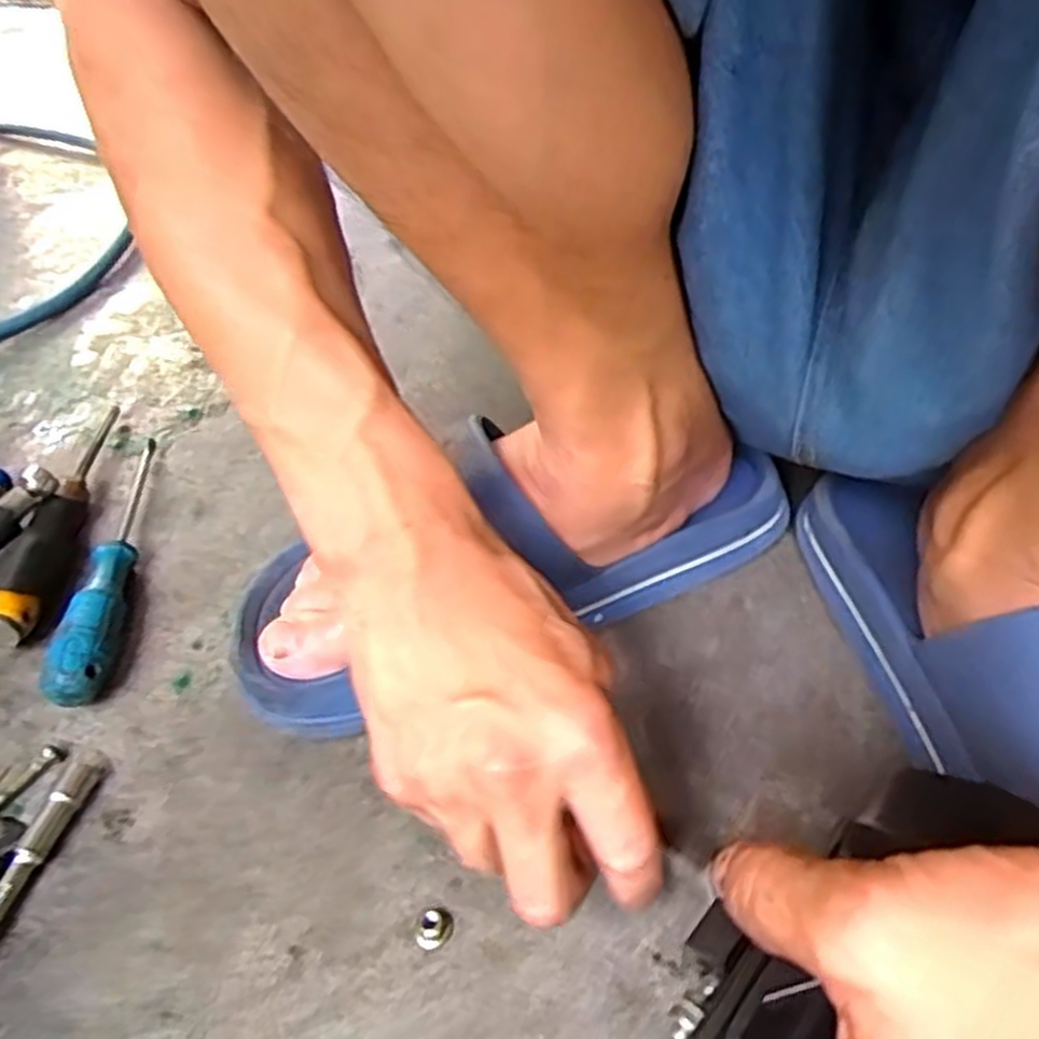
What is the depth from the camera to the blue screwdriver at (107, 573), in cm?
45.6
